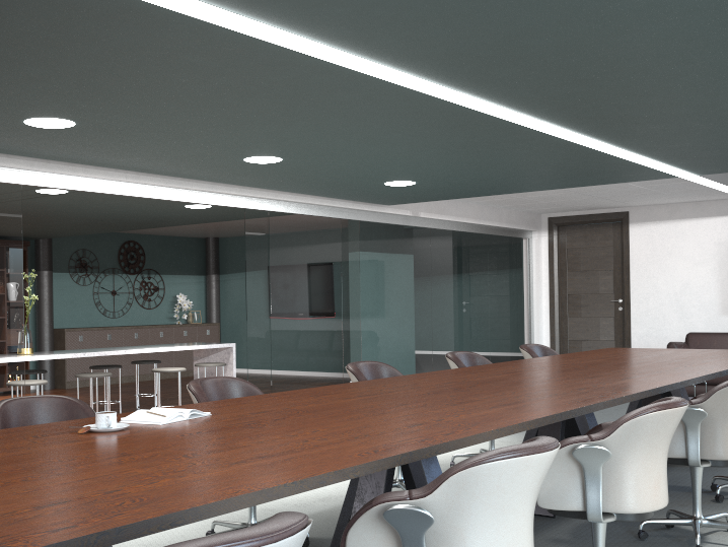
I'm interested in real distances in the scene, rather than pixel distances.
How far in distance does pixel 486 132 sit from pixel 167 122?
5.70 feet

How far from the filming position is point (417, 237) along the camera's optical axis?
9313 mm

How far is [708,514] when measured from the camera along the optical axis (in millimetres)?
4567

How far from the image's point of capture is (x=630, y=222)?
10.9 metres

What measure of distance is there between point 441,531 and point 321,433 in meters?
0.69

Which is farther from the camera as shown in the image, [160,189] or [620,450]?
[160,189]

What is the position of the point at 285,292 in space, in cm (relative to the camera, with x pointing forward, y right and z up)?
(760, -67, -16)

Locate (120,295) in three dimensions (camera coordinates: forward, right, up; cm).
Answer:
(1343, -367, -34)

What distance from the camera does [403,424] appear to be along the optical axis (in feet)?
9.42

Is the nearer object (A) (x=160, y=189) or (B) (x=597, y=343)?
(A) (x=160, y=189)

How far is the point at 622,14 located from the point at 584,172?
3.74 metres

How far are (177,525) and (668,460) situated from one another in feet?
9.52

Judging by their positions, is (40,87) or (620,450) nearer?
(620,450)

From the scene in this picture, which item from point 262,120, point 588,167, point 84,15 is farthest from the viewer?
point 588,167

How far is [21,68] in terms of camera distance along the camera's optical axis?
11.5ft

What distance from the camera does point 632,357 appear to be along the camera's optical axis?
598 cm

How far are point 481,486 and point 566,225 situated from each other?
382 inches

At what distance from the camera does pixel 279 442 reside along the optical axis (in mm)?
2526

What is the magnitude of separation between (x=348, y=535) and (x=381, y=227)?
22.1 ft

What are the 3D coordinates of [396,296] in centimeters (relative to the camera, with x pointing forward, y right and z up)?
(897, 33, -23)

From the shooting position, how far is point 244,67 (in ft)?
11.7

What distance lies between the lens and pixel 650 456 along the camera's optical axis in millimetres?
2930

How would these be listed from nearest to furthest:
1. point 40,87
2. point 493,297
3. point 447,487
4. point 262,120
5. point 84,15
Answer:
point 447,487
point 84,15
point 40,87
point 262,120
point 493,297
